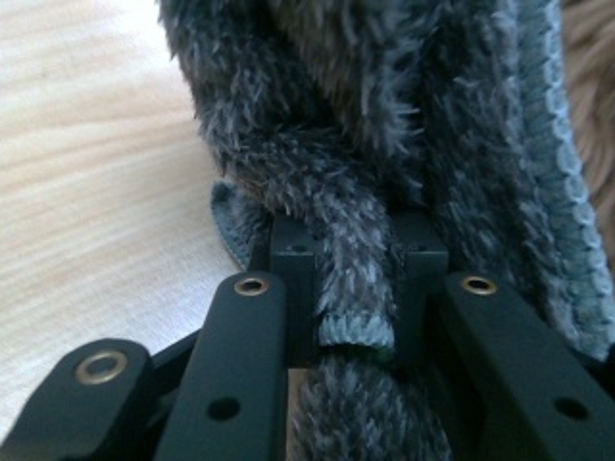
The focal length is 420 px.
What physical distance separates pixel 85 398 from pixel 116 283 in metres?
0.073

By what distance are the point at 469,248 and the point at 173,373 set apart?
6.4 cm

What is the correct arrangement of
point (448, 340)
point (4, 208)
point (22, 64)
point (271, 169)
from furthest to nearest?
1. point (22, 64)
2. point (4, 208)
3. point (271, 169)
4. point (448, 340)

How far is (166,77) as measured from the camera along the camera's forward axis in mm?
159

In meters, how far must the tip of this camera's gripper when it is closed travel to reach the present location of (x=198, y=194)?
0.052

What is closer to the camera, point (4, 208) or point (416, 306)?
point (416, 306)

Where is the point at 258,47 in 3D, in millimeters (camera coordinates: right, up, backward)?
(-11, 40, -92)

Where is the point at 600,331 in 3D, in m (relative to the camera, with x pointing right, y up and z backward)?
(0.055, -0.019, -0.077)

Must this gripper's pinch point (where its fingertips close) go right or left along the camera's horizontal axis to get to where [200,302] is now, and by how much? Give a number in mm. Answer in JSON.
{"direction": "left", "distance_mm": 38}

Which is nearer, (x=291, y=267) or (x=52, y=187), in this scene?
(x=291, y=267)

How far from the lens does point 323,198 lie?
9.0cm

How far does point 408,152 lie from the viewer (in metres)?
0.091

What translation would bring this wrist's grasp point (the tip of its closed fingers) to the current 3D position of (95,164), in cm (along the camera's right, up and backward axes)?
(-7.8, 1.8, -3.2)

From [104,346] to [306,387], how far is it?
3.9cm

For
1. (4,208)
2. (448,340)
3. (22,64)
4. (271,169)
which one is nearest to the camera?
(448,340)

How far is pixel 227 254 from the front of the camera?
0.408 ft

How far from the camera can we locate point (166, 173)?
0.460ft

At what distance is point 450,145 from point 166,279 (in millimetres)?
87

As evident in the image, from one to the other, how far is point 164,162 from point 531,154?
11.1 cm

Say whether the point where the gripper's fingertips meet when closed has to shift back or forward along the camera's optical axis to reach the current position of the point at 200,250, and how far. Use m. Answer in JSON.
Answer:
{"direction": "forward", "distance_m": 0.021}

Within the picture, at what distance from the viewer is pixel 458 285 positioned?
0.076 metres

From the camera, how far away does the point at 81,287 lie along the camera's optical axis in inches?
4.78

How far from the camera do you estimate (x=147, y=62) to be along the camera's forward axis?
6.37 inches

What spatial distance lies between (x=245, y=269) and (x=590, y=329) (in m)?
0.083

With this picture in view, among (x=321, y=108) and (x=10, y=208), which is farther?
(x=10, y=208)

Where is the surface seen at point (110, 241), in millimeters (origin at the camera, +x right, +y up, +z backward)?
(-60, -3, -128)

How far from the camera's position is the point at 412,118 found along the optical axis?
8.9 centimetres
